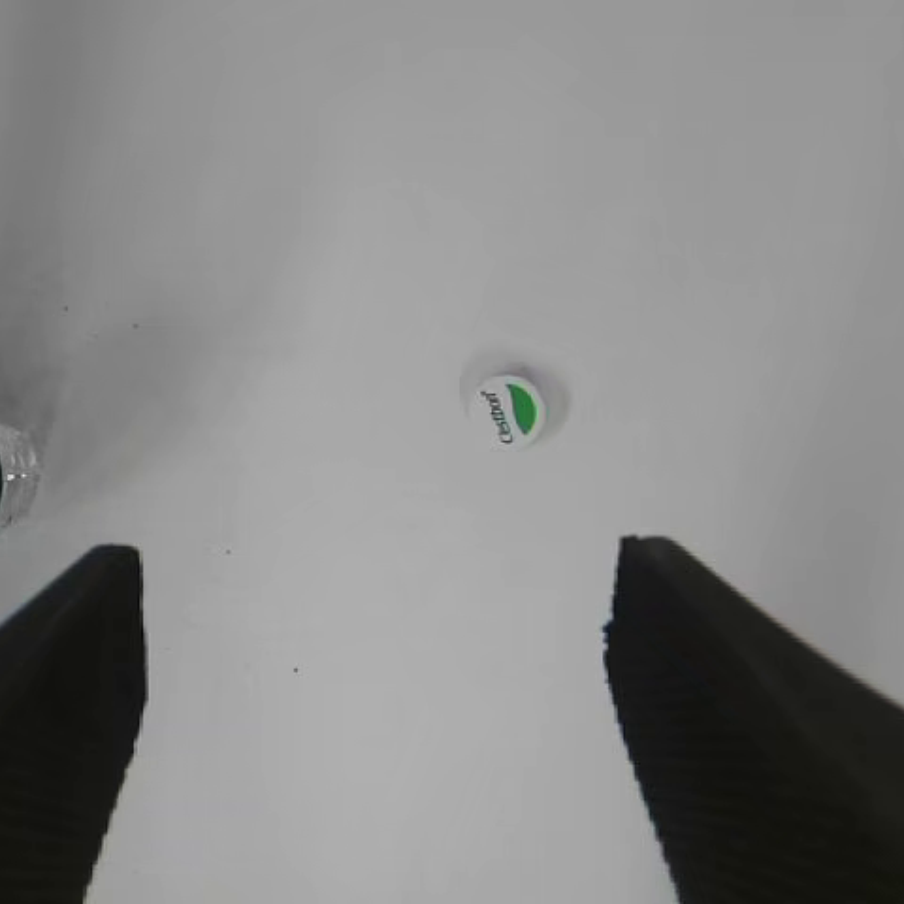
Operator: How far ahead of the fingertips is the cap near (511,407), measured along the gripper's pointing direction (millimeters)? A rough figure will do. Digits only.
Robot: 245
Operator: Horizontal alignment with the cap near (511,407) requires moving which way, left or right?
Robot: right
